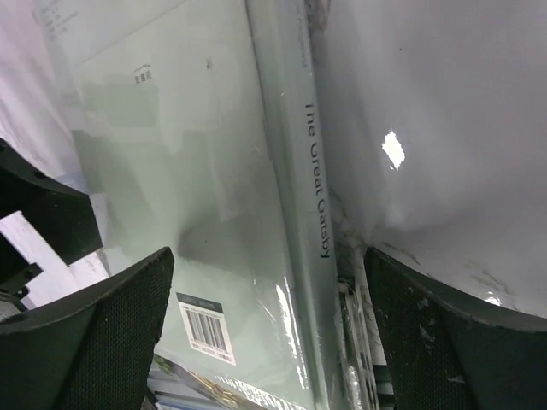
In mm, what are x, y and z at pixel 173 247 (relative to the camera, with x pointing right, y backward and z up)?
(-46, -157, -20)

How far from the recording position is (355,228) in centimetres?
14.8

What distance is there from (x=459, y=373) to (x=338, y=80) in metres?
0.097

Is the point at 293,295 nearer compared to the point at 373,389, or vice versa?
the point at 293,295

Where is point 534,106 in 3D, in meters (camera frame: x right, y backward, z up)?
(0.075, -0.094, 0.028)

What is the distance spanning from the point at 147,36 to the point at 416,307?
0.132 metres

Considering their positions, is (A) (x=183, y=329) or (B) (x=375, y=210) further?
(A) (x=183, y=329)

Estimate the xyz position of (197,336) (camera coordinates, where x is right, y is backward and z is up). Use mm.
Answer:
(-37, -167, -66)

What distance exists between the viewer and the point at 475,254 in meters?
0.123

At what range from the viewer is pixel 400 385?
10.6 centimetres

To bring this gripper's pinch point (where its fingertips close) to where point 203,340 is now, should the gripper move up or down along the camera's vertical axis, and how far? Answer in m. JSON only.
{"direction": "down", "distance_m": 0.046}

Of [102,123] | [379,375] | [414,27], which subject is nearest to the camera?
[414,27]

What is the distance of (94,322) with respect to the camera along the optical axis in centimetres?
8.1

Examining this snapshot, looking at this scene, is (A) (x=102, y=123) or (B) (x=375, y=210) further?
(A) (x=102, y=123)

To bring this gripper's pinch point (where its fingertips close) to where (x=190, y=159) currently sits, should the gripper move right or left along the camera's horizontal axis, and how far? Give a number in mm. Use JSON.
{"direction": "left", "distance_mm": 30}

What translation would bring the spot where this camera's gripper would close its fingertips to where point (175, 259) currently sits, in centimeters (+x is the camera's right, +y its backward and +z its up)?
(-4.4, -0.9, -0.5)

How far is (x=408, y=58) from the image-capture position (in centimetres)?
10.6

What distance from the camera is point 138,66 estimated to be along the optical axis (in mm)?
133

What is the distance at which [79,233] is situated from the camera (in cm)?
22.6

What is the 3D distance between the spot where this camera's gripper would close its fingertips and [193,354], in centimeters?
7.4

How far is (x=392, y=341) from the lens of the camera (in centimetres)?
11.2

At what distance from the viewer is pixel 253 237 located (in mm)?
123

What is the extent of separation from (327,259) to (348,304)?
2.9 cm

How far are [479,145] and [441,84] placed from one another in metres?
0.023

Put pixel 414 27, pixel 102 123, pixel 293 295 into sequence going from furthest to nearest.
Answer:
1. pixel 102 123
2. pixel 293 295
3. pixel 414 27

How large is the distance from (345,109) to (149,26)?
80 millimetres

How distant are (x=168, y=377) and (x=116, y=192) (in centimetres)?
31.5
